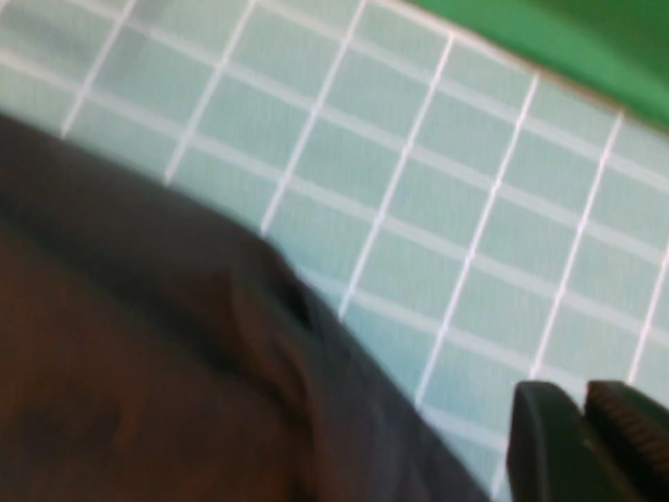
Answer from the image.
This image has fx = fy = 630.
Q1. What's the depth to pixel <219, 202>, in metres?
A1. ~0.277 m.

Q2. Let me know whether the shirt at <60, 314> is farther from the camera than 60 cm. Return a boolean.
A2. False

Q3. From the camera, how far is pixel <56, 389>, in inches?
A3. ~9.9 in.

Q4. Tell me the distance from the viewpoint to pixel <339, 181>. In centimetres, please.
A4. ~28.9 cm.

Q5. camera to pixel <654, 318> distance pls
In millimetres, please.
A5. ~305 mm.

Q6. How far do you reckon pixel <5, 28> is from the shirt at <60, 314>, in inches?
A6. ~4.9 in.

